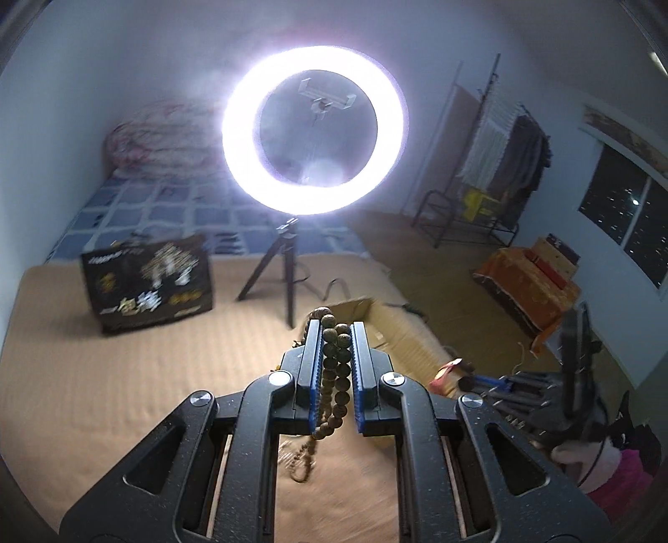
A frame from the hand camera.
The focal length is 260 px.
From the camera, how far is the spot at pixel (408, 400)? 68mm
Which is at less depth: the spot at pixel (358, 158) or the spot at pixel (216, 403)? The spot at pixel (216, 403)
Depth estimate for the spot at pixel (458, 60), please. 1467mm
